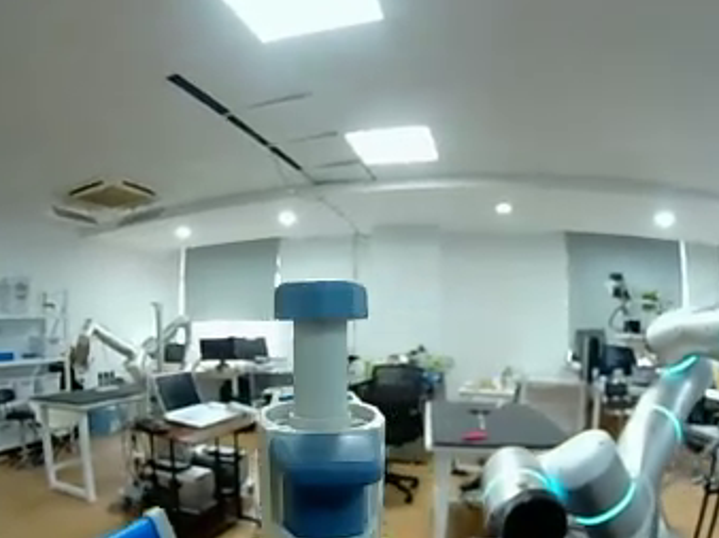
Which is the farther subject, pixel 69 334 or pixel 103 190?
pixel 69 334

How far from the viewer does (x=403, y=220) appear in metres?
5.337

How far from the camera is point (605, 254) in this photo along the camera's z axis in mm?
5158

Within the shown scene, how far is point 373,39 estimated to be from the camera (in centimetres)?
206.3

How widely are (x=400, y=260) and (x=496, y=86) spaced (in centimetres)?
333.5

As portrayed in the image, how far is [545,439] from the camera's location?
184.3 centimetres

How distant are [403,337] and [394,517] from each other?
2.979 m

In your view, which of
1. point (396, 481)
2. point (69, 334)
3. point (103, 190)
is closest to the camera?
point (396, 481)

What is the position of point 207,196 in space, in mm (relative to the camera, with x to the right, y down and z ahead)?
(-1549, -805, 4512)

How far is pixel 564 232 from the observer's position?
530.2cm

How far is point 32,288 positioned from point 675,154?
6251mm

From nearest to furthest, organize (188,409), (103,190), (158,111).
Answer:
(188,409), (158,111), (103,190)

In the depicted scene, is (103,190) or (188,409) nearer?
(188,409)

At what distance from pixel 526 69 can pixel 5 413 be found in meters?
4.926

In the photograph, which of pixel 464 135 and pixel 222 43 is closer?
pixel 222 43

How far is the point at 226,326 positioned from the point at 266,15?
4843mm

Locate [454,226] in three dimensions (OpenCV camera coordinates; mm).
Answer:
(1164, -553, 5521)

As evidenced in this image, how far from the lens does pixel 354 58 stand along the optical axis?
2245 millimetres

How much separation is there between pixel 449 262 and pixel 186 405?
154.06 inches

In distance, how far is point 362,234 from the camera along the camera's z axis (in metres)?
5.795

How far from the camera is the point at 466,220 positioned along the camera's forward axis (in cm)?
524.8

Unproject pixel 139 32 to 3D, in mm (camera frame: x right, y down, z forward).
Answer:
(-983, -1206, 1778)

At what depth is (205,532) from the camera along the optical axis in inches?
87.56
